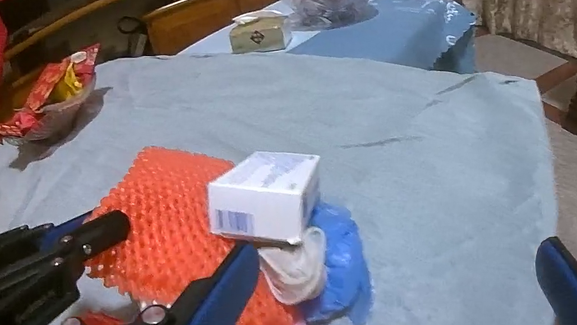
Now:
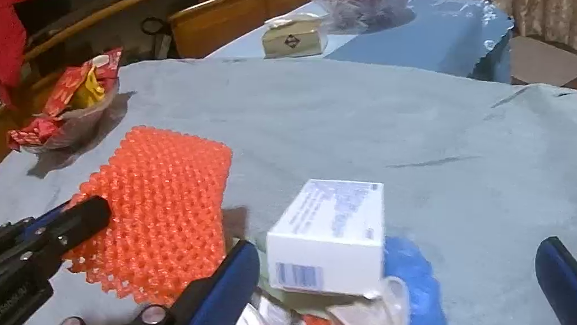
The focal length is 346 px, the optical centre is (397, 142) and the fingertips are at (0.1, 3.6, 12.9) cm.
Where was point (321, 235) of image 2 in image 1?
[251, 186]
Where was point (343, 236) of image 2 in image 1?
[270, 187]
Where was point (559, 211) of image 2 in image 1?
[492, 185]
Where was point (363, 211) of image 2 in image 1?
[294, 173]
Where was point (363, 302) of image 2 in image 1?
[287, 248]
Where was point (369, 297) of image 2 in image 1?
[292, 242]
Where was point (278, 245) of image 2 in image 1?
[217, 194]
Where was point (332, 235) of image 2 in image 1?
[261, 186]
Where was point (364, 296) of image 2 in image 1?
[288, 242]
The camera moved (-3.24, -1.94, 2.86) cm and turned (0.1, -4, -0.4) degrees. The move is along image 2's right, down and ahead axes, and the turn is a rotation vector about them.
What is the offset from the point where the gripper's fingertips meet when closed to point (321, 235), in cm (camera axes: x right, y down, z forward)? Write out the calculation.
Match in image 1: (251, 186)
Lens distortion: small
Without the rotation = (251, 186) rotated by (-0.1, 4, 0.4) degrees = (278, 185)
Shift in y = 185 - 235 = -50 px
Pixels from centre = 185 - 142 = 43 px
Depth = (focal length * move down - pixels from centre * move ahead) / shift = (346 * (-1.94) - 43 * 2.86) / (-50) = (-671.24 - 122.98) / (-50) = -794.22 / (-50) = 15.9 cm
Right of the camera ≈ -3.7 cm
Down from the camera ≈ 4.5 cm
Offset = (right, down, depth) - fingertips = (-3.7, 4.5, 15.9) - (0.1, 3.6, 12.9) = (-3.8, 0.9, 3.0) cm
If I closed now, would that point be between the fingertips? no
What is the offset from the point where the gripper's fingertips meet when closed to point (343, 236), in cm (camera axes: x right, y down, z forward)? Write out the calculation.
Match in image 1: (270, 187)
Lens distortion: small
Without the rotation = (270, 187) rotated by (-0.1, 4, 0.4) degrees = (296, 186)
Shift in y = 186 - 236 = -50 px
Pixels from centre = 186 - 142 = 44 px
Depth = (focal length * move down - pixels from centre * move ahead) / shift = (346 * (-1.94) - 44 * 2.86) / (-50) = (-671.24 - 125.84) / (-50) = -797.08 / (-50) = 15.9 cm
Right of the camera ≈ -2.5 cm
Down from the camera ≈ 4.5 cm
Offset = (right, down, depth) - fingertips = (-2.5, 4.5, 15.9) - (0.1, 3.6, 12.9) = (-2.6, 0.9, 3.0) cm
If I closed now, would that point be between the fingertips? no
